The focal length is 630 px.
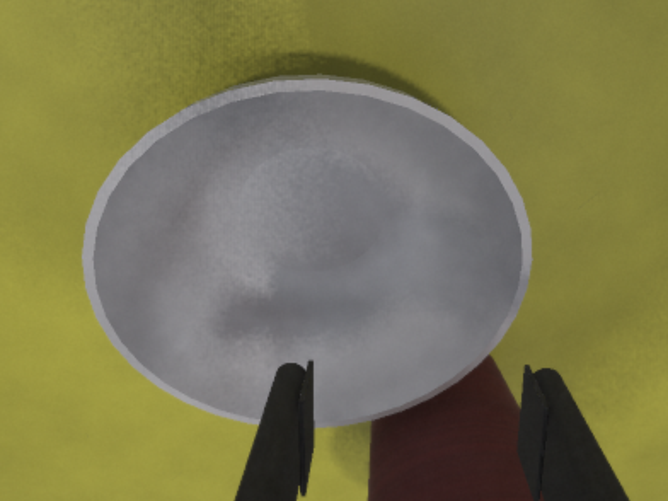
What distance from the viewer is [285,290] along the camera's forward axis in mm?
248

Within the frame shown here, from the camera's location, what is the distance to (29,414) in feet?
0.960

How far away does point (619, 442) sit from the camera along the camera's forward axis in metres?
0.329

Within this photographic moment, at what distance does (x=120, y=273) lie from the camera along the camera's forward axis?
0.203 metres

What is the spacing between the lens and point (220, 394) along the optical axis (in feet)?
0.756

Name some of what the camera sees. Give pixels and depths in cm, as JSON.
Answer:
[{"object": "bowl", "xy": [307, 249], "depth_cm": 23.8}, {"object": "cup", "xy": [455, 479], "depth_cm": 21.2}]

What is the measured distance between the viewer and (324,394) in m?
0.241

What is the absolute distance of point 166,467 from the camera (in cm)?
32.1

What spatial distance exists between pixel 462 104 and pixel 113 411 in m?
0.207

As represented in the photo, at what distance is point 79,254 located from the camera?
0.240m

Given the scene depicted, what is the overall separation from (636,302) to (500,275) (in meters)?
0.098

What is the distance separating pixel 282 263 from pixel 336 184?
40mm

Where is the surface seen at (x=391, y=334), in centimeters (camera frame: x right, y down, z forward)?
(2.2, 3.2, 24.3)

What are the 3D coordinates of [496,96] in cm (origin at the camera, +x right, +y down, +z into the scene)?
(5.5, -5.2, 20.8)
